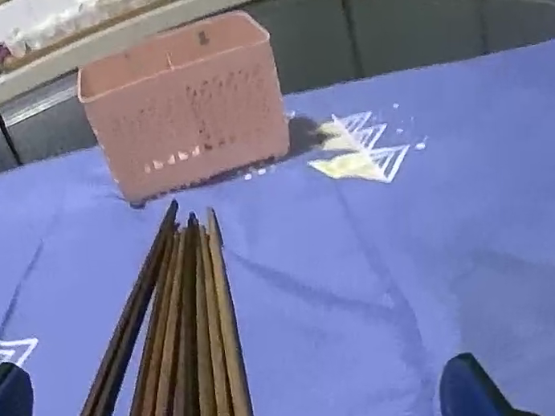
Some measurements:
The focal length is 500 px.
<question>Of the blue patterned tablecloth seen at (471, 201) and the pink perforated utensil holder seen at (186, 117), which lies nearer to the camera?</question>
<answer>The blue patterned tablecloth sits closer.</answer>
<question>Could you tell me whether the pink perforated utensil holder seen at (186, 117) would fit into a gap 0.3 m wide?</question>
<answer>Yes.</answer>
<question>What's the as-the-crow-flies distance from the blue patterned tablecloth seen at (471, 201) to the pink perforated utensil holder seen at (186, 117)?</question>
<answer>About 229 mm apart.</answer>
